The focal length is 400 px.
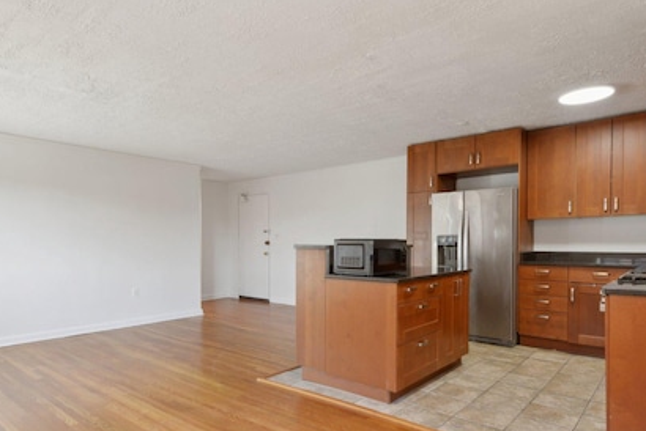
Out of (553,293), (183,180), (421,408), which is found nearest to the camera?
(421,408)

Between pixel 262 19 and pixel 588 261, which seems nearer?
pixel 262 19

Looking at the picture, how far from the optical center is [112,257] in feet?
17.1

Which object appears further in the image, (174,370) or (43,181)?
(43,181)

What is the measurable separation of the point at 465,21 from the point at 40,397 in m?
3.74

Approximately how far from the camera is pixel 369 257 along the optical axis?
2975 millimetres

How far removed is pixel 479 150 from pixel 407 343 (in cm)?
283

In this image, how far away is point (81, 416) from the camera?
7.93ft

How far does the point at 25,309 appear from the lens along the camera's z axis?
4348mm

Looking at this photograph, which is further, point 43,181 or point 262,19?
point 43,181

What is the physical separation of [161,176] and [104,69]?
3.20 meters

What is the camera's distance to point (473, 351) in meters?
4.23

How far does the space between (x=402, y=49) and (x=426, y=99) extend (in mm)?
1056

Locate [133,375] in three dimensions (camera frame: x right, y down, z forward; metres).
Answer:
(-1.64, 1.38, 3.24)

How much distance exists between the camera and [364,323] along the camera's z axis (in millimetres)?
2902

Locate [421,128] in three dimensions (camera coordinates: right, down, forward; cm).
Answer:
(103, -91, 459)

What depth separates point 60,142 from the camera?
4.77m

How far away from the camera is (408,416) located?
257 centimetres

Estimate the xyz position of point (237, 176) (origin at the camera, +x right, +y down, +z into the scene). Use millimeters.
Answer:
(-1642, -681, 7555)

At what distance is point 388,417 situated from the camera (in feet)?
8.32

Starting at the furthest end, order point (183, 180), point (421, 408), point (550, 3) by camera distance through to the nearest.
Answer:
point (183, 180) → point (421, 408) → point (550, 3)

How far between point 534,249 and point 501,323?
1.05 meters

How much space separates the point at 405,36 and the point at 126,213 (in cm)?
444
